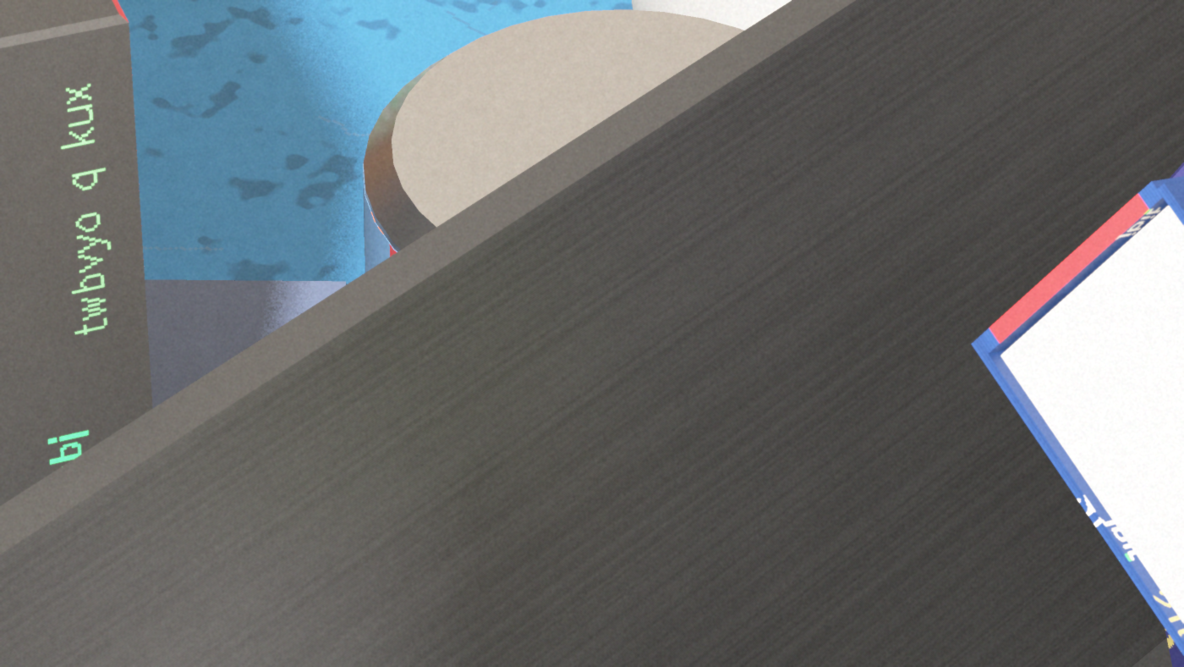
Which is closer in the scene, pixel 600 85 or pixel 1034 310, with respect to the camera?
pixel 1034 310

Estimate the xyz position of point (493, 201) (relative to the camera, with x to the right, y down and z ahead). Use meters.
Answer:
(-0.011, -0.015, 0.510)

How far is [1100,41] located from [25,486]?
164 millimetres

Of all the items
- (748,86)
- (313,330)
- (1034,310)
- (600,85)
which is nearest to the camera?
(1034,310)

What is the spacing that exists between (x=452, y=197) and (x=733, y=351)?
0.068 metres

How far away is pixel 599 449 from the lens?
1.783 ft

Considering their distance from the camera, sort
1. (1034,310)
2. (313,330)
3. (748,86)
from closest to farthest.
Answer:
(1034,310), (313,330), (748,86)

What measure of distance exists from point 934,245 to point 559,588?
0.244 feet

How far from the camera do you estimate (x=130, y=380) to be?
1.708 feet

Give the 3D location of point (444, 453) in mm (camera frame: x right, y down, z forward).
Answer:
(-17, 14, 517)

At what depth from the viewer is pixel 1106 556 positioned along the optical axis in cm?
67.0

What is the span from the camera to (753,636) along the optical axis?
0.595 metres

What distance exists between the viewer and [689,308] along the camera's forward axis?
1.789ft

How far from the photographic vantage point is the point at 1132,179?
62.2cm

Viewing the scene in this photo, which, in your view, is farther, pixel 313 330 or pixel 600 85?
pixel 600 85

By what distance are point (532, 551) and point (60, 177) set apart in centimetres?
8.1

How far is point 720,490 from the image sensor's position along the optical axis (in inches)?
22.47

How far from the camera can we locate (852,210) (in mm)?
565

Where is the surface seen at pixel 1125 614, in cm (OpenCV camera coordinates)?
(8.3, 4.3, 68.4)

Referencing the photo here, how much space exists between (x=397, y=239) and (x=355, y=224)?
179 millimetres

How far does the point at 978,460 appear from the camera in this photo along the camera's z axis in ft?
2.045

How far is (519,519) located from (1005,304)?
0.101 meters
